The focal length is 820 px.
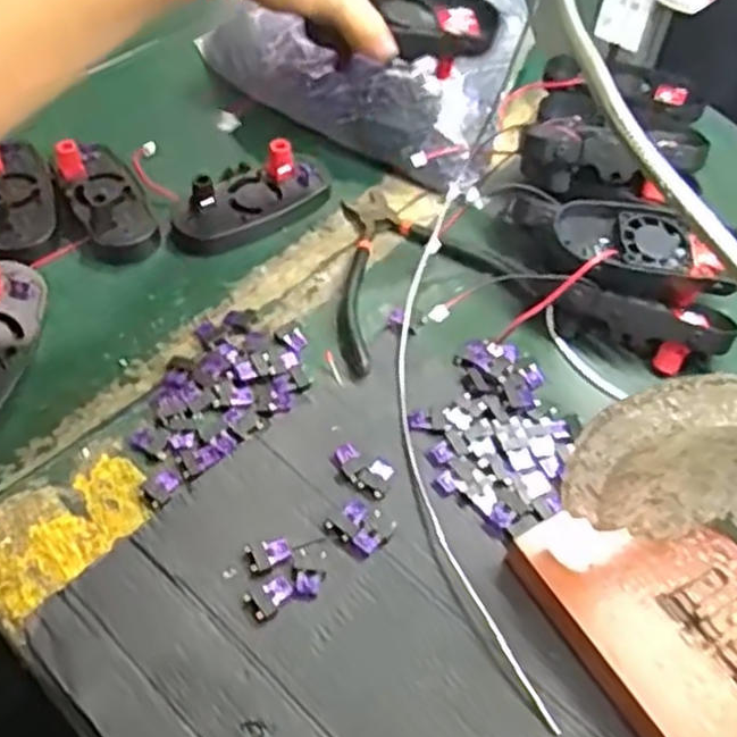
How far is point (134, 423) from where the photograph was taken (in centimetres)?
44.9

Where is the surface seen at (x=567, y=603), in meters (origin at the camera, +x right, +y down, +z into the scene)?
(0.090, 0.107, 0.382)

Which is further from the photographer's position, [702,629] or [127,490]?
[127,490]

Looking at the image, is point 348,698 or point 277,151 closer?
point 348,698

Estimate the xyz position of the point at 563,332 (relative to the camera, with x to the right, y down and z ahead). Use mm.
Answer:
(115, -22, 489)

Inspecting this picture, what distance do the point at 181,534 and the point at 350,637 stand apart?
0.321ft

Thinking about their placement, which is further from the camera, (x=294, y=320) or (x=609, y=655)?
(x=294, y=320)

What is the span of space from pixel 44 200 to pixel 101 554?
10.01 inches

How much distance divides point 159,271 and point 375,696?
0.950ft

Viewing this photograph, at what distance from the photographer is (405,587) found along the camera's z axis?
0.399m

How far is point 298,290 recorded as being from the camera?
0.515 metres

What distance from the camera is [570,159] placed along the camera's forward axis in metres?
0.511

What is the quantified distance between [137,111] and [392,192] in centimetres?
21.5

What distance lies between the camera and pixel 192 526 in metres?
0.411

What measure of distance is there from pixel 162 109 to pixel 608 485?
456 millimetres

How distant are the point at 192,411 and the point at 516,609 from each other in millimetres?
197

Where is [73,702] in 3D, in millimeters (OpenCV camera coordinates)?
(-129, 146, 359)

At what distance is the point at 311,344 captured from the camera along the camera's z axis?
48.4 cm

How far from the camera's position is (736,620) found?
1.249 feet

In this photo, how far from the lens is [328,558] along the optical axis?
1.324ft

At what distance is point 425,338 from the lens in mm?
490

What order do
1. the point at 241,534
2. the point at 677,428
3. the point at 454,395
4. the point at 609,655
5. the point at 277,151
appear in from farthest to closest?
1. the point at 277,151
2. the point at 454,395
3. the point at 241,534
4. the point at 609,655
5. the point at 677,428

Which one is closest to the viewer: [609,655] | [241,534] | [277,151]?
[609,655]
